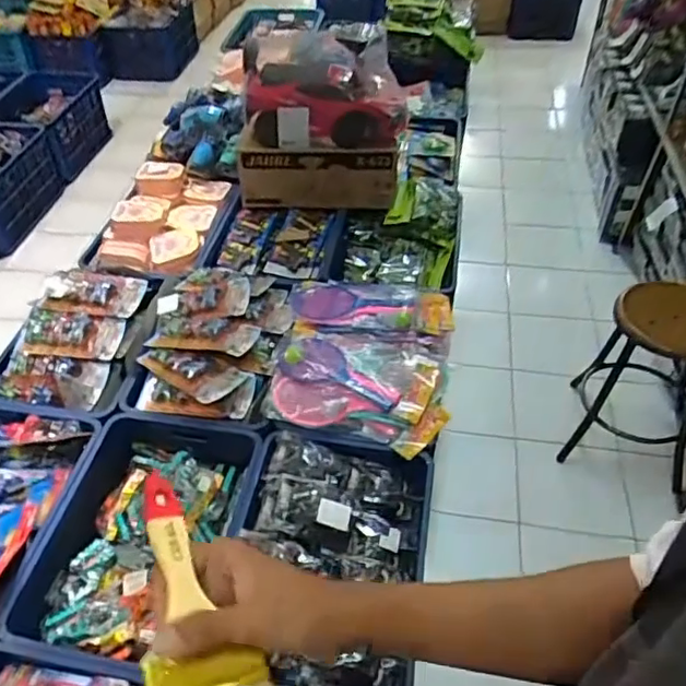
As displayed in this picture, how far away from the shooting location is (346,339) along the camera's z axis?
5.676ft

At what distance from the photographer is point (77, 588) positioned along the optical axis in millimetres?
1357

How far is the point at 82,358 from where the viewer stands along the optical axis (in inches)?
65.23

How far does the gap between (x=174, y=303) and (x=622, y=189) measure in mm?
1649

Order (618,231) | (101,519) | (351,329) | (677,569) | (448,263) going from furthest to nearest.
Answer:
(618,231)
(448,263)
(351,329)
(101,519)
(677,569)

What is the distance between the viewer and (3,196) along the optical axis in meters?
2.409

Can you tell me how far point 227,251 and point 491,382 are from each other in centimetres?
95.5

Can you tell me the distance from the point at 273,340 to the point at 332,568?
2.165 ft

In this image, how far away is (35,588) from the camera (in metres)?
1.323

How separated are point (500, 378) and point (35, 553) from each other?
1428mm

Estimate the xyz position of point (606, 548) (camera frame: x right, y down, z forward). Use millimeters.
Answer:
(684, 538, 1699)

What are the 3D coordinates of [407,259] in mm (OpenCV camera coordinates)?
(203, -264, 2065)

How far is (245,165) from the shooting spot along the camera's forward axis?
2122mm

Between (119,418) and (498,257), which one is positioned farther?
(498,257)

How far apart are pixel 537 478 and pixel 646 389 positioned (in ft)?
1.508

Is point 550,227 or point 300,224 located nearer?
point 300,224

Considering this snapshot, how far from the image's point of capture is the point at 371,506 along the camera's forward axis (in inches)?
56.41

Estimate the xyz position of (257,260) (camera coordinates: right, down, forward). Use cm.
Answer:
(-28.7, -27.2, 212.1)

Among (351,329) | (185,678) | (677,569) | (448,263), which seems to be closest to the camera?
(677,569)

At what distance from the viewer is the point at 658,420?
6.486ft

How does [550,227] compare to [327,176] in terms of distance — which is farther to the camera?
[550,227]

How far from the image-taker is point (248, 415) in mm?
1581

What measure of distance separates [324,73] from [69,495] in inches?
55.84
